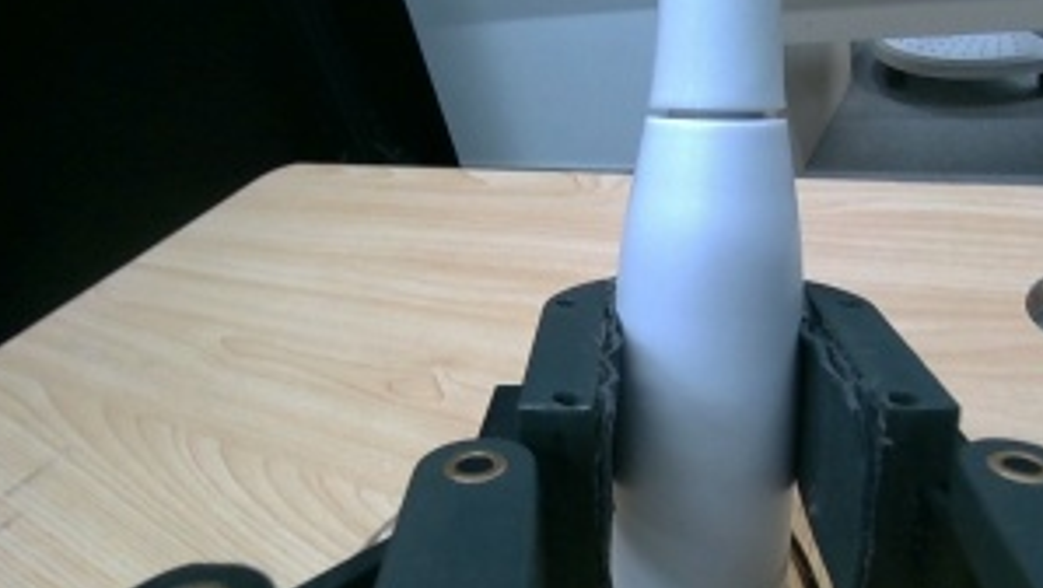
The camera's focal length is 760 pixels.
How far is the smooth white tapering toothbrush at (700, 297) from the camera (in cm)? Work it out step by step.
True span: about 2.2 cm
Edge pixels: (617, 296), (799, 299)
Span in the image = sqrt((799 - 617)^2 + (299 - 296)^2) = 182 px
Depth = focal length * true span / span in the image = 760 * 2.2 / 182 = 9.2 cm
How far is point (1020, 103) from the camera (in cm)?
158.3
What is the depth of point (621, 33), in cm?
141.8
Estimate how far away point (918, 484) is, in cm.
7.4
